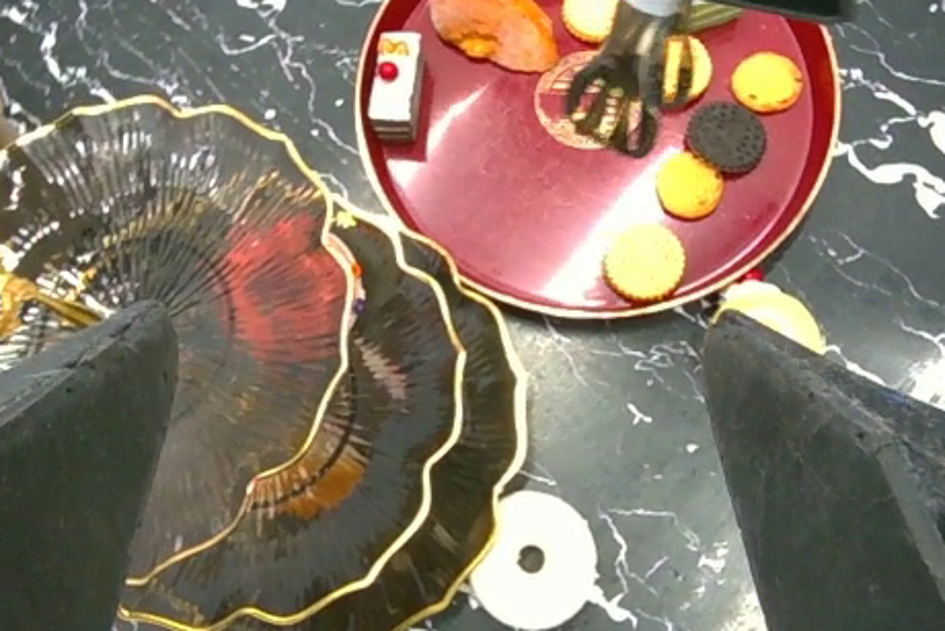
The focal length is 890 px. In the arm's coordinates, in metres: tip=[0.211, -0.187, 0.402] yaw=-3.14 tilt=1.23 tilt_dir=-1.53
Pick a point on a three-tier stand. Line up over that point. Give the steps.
Three-tier stand: at (109, 183)
Spot straight below the gripper: (510, 471)
Error right in the picture ≈ -0.137 m
Error up in the picture ≈ 0.086 m
Picture right, in the arm's axes = (cos(yaw), sin(yaw)) = (cos(-3.14), sin(-3.14)) = (-1.000, -0.002)
Picture up, in the arm's axes = (-sin(yaw), cos(yaw)) = (0.002, -1.000)
Move = error right · picture right + error up · picture up = -0.137 · (-1.000, -0.002) + 0.086 · (0.002, -1.000) = (0.137, -0.086) m
Goal = tip + move = (0.211, -0.187) + (0.137, -0.086) = (0.348, -0.273) m
Distance to move = √(0.137² + (-0.086)²) = 0.162 m
Lined up already (within 0.02 m)? 0.162 ≥ 0.02, so no
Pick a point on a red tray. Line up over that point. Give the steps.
Red tray: at (520, 204)
Spot straight below the gripper: (510, 471)
Error right in the picture ≈ 0.007 m
Error up in the picture ≈ 0.166 m
Picture right, in the arm's axes = (cos(yaw), sin(yaw)) = (cos(-3.14), sin(-3.14)) = (-1.000, -0.002)
Picture up, in the arm's axes = (-sin(yaw), cos(yaw)) = (0.002, -1.000)
Move = error right · picture right + error up · picture up = 0.007 · (-1.000, -0.002) + 0.166 · (0.002, -1.000) = (-0.007, -0.166) m
Goal = tip + move = (0.211, -0.187) + (-0.007, -0.166) = (0.204, -0.353) m
Distance to move = √((-0.007)² + (-0.166)²) = 0.166 m
Lined up already (within 0.02 m)? 0.166 ≥ 0.02, so no
